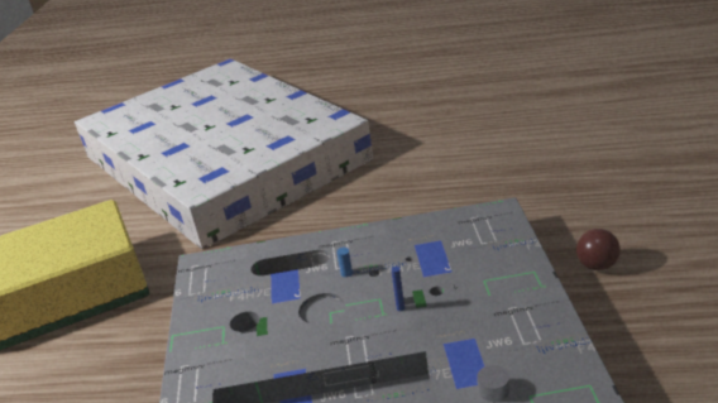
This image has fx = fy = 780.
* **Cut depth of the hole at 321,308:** 0.004 m
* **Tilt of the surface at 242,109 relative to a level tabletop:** 0°
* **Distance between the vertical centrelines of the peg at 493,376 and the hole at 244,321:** 0.146 m
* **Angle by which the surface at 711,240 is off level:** 0°
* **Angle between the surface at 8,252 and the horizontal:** 0°
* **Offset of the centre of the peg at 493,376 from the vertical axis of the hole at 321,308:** 0.112 m
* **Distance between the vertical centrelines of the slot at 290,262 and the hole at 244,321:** 0.055 m
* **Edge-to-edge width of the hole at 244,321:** 0.017 m
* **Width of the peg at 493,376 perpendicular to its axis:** 0.015 m
